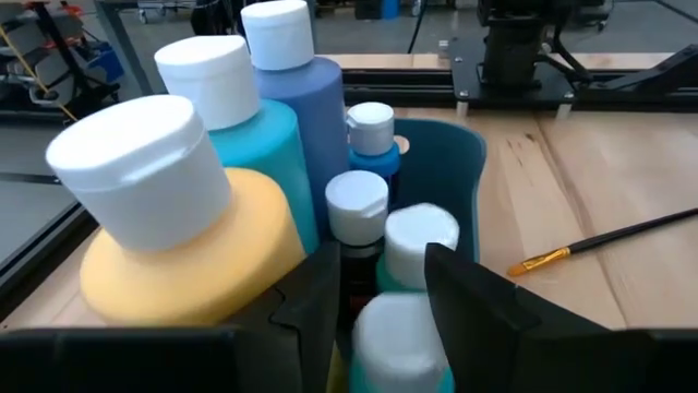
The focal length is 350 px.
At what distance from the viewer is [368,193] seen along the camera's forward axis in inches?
5.72

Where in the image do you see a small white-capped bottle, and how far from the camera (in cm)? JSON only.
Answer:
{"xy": [398, 344], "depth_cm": 9.8}

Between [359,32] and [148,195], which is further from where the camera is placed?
[359,32]

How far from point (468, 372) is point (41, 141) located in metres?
2.931

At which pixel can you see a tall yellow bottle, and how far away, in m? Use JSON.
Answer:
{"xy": [196, 273], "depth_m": 0.071}

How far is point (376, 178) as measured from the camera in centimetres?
15.2

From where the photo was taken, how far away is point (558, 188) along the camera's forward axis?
294 millimetres

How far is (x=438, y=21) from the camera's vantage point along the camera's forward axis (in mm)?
3538

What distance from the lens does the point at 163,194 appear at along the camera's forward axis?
0.064 meters

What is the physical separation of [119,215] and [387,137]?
0.519 ft

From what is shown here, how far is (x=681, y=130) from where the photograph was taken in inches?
13.64

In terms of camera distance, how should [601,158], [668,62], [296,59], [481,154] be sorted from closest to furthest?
[296,59] → [481,154] → [601,158] → [668,62]

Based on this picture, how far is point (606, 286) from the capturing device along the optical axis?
221 millimetres

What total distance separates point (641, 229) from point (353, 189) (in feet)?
0.765

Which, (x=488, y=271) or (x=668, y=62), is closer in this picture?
(x=488, y=271)

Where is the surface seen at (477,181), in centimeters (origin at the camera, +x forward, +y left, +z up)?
(21.5, -7.6, 1.1)

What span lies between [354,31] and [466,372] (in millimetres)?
3708

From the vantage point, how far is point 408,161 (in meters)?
0.252

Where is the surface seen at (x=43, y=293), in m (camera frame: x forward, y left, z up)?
(0.245, 0.217, -0.066)
